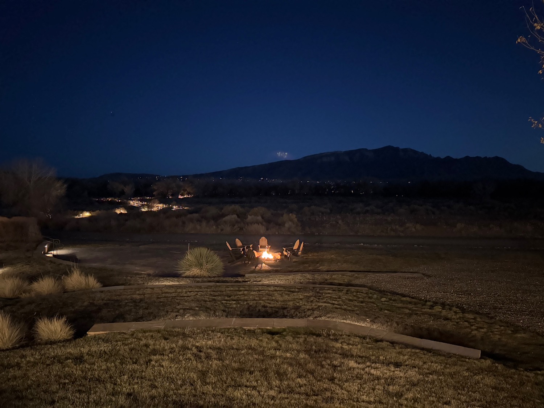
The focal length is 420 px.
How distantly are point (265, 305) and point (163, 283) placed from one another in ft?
10.9

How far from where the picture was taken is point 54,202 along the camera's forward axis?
32.7 metres

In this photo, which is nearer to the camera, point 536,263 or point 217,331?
point 217,331

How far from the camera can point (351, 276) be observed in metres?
11.5

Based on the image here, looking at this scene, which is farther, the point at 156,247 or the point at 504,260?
the point at 156,247

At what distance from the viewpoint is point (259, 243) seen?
14836 millimetres

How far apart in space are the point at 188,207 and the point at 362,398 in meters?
39.9

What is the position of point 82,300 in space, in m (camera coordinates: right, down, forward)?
(-4.06, 2.07, 8.96)

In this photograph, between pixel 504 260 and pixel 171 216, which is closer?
pixel 504 260

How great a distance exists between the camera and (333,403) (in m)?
4.55

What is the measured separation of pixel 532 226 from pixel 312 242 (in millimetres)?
13768

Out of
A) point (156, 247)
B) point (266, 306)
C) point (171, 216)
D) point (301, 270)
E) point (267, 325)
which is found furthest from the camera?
point (171, 216)

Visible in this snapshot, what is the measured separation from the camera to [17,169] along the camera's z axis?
33.2 m

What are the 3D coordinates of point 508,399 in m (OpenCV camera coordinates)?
(2.69, 2.23, 4.75)

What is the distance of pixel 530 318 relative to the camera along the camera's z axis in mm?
7895

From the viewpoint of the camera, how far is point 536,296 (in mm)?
9430

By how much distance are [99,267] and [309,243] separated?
9.09m

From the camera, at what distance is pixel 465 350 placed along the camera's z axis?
608 cm

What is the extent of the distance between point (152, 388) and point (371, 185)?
76.9 meters

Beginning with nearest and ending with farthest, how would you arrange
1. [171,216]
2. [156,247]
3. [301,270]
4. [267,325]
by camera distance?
[267,325] < [301,270] < [156,247] < [171,216]

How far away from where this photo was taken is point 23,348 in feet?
20.3

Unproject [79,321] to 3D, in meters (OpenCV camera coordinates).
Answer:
(-3.50, 2.13, 7.60)

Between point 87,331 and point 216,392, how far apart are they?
3274mm
